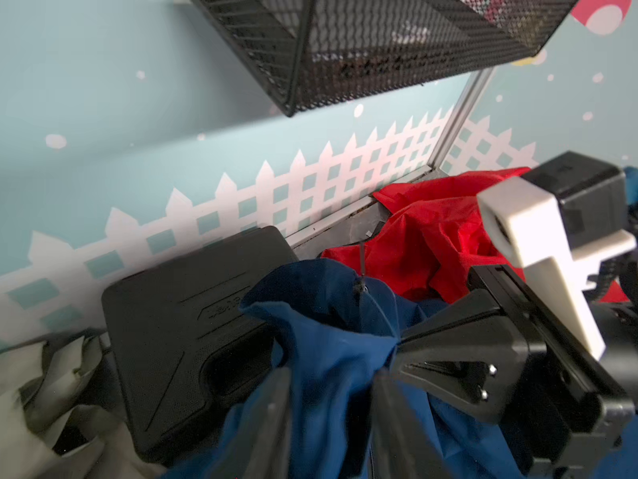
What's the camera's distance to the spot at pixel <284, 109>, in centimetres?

13.1

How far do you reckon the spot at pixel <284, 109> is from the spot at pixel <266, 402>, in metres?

0.116

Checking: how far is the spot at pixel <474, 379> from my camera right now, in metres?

0.161

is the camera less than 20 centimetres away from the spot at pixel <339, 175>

No.

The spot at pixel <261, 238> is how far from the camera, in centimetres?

40.7

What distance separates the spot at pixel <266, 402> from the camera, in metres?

0.076

